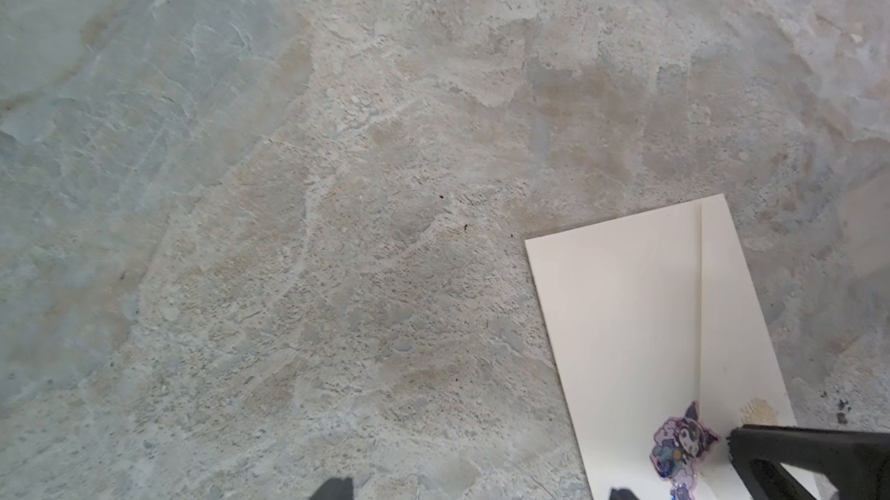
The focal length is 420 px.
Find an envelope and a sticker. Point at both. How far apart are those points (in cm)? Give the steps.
Envelope: at (625, 315), depth ≈ 19.1 cm
Sticker: at (680, 445), depth ≈ 18.5 cm
Offset across the image ≈ 5.7 cm
Depth offset = 19.1 - 18.5 = 0.6 cm
Distance = √(offset across the image² + depth offset²) = √(5.7² + 0.6²) = 5.7 cm
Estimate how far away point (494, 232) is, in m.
0.186
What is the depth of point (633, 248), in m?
0.198
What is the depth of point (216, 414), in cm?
15.2
